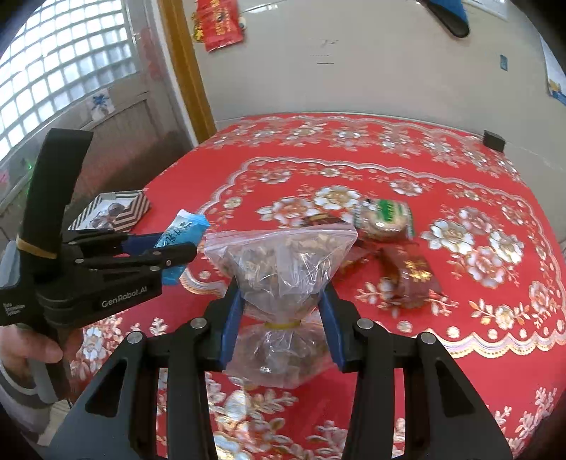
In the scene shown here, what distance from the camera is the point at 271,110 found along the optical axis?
25.66 inches

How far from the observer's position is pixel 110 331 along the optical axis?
178 mm

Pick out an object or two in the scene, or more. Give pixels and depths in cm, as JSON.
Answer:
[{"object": "green cookie pack", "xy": [383, 219], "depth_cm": 20.3}]

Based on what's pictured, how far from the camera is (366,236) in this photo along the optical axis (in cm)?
21.7

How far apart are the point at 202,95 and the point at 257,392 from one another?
87.9cm

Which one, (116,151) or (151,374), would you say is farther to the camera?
(116,151)

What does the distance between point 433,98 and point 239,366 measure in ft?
2.307

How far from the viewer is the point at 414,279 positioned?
0.148 m

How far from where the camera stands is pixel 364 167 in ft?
1.049

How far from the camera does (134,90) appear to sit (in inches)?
17.85

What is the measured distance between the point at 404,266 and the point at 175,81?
831mm

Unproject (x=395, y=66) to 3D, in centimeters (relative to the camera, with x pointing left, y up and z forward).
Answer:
(-30.9, 44.5, 39.9)

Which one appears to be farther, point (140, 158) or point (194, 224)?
point (140, 158)

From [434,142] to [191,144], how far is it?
2.620ft

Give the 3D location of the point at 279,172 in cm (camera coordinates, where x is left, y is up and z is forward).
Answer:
(0.1, 9.5, 34.2)

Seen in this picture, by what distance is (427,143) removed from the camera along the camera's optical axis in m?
0.361

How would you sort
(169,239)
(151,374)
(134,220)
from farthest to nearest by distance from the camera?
(134,220) > (169,239) > (151,374)

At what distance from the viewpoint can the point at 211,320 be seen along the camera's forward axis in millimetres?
80
